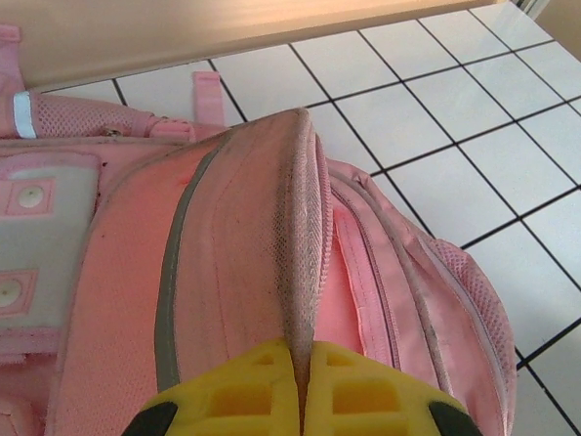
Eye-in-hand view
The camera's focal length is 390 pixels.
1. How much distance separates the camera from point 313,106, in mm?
It's roughly 409 millimeters from the lens.
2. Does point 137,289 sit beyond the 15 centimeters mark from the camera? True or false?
True
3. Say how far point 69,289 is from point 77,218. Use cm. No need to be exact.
~5 centimeters
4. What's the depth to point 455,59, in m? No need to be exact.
It's about 0.50 meters away.
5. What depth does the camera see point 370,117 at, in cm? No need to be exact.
I'd say 41 centimeters.
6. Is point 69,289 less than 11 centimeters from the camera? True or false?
False
